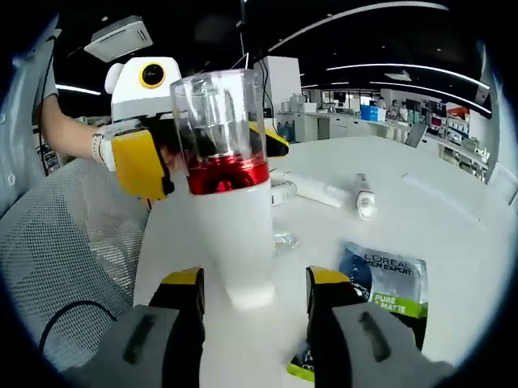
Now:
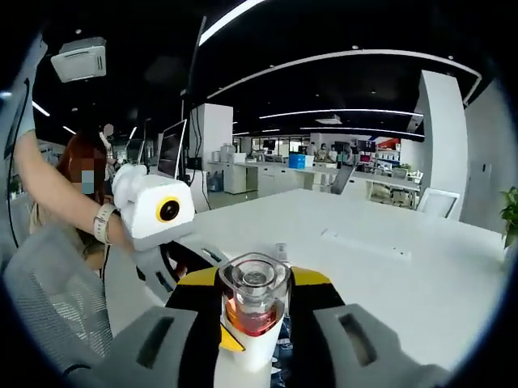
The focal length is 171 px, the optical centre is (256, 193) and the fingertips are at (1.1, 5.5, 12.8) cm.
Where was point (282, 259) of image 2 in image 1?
[366, 189]
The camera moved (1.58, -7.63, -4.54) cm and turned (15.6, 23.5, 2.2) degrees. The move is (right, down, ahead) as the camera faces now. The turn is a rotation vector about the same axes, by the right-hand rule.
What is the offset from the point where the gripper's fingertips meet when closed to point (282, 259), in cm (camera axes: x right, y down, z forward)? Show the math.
Match in image 1: (366, 189)
Lens distortion: too large to triangulate
Estimated depth ≈ 32.6 cm
Right of the camera ≈ 5.4 cm
Down from the camera ≈ 13.4 cm
From the fingertips = (right, down, depth) − fingertips = (5.4, 13.4, 32.6) − (1.1, 5.5, 12.8) = (4.3, 7.9, 19.8) cm
Between the fingers? no
